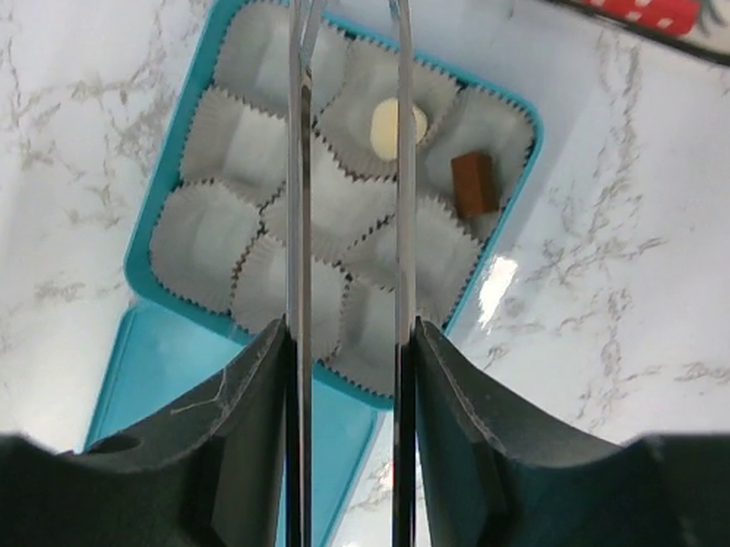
Query: Suppose the image were accidentally flipped horizontally. Would the marble then show up to the right or left of the white candy at (384,126)?
Result: left
Query: Reading this image like a line of Arabic text, which would you reach first, the marble or the white candy at (384,126)?
Result: the marble
